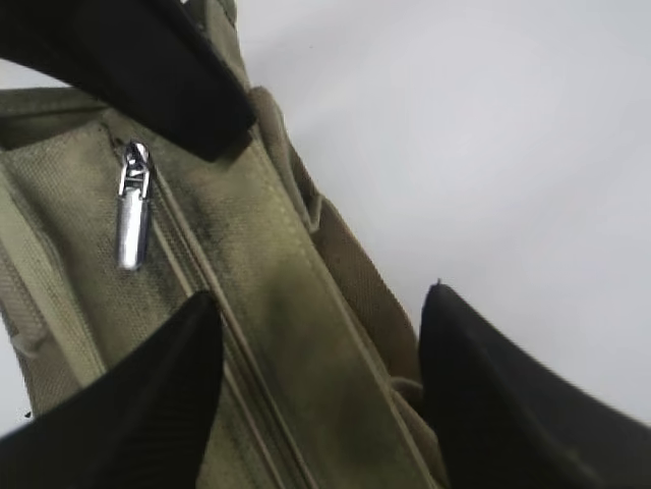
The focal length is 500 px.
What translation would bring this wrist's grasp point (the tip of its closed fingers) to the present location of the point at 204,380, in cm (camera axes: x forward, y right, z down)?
(-1.7, -2.4, 0.7)

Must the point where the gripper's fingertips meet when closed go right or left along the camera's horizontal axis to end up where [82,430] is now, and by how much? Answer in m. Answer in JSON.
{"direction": "left", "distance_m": 0.032}

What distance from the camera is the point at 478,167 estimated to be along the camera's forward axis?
31.1 cm

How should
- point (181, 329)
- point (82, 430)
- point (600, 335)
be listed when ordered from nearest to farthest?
point (82, 430) < point (181, 329) < point (600, 335)

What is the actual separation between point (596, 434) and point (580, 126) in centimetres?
30.1

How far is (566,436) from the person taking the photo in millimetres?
64

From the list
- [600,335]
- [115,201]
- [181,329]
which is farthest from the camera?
[600,335]

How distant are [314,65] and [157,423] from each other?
0.281 m

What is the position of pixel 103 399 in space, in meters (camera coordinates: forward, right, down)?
(0.076, -0.034, 0.026)

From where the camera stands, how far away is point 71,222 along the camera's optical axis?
13.9cm

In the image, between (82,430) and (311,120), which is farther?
(311,120)

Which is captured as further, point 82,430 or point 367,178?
point 367,178

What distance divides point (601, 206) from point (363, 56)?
176 millimetres

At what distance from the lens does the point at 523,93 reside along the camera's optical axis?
1.069ft

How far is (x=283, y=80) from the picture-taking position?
12.59 inches

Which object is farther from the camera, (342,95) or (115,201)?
(342,95)

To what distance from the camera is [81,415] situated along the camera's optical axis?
7.2 centimetres

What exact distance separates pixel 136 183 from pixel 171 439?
75 millimetres

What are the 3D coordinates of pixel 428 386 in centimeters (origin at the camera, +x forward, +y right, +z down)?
(11.4, 2.3, 3.7)

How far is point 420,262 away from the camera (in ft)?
0.962

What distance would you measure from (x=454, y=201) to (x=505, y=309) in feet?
0.228

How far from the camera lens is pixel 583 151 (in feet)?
1.042

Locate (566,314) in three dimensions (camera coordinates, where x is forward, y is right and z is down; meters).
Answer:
(0.289, 0.137, 0.051)

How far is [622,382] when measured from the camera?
280 millimetres

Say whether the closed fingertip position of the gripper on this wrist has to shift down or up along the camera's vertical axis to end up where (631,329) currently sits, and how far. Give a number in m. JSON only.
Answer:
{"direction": "down", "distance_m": 0.034}

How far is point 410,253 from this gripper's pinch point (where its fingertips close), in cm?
18.0

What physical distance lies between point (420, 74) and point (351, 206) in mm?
101
